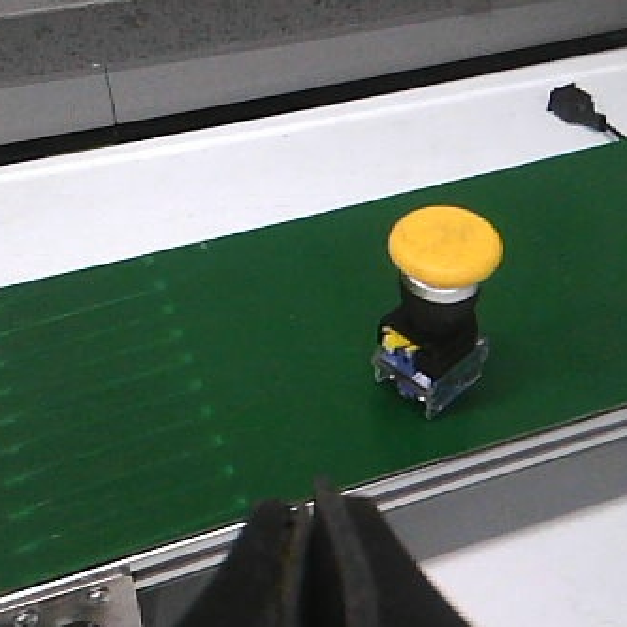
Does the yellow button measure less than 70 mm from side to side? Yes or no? yes
